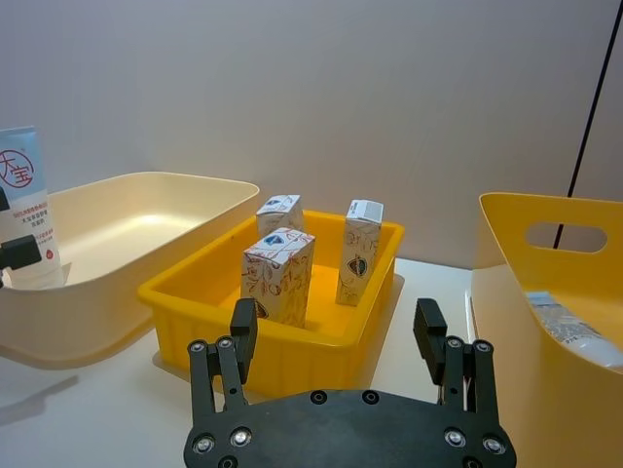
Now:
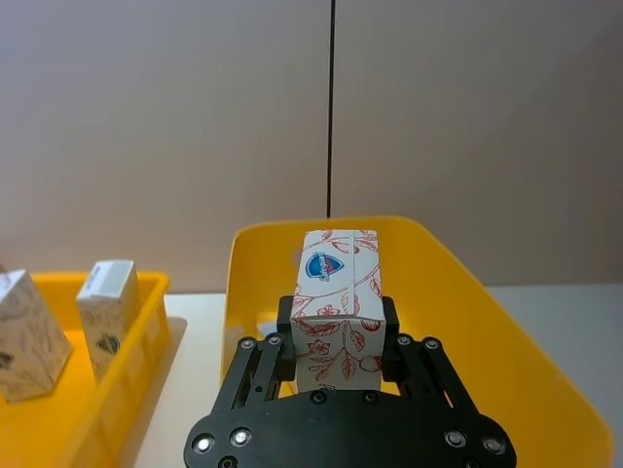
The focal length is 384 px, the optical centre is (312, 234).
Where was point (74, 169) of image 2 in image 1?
[335, 129]
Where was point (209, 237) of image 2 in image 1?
[436, 206]
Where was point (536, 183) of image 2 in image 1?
out of view
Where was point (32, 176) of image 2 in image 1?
[301, 133]
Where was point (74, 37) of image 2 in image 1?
[368, 16]
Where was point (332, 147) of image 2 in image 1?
[593, 127]
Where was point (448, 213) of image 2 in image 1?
out of view
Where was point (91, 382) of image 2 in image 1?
[328, 301]
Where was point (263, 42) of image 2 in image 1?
[542, 16]
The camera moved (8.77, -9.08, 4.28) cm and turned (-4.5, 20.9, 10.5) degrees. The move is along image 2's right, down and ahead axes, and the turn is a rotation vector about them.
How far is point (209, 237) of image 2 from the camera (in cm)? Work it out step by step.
Match in image 1: (436, 206)
Lens distortion: small
Without the rotation = (436, 206) rotated by (4.5, -20.9, -10.5) degrees = (283, 168)
Shift in x = 283 − 209 = 74 px
Pixels from centre = 283 − 312 = -29 px
Depth = (focal length × move right − pixels from centre × move ahead) / shift = (384 × 8.77 − (-29) × 4.28) / 74 = (3367.68 − (-124.12)) / 74 = 3491.8 / 74 = 47.2 cm
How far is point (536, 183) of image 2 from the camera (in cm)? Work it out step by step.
Match in image 1: out of view, so can't triangulate
Estimated depth ≈ 45.2 cm
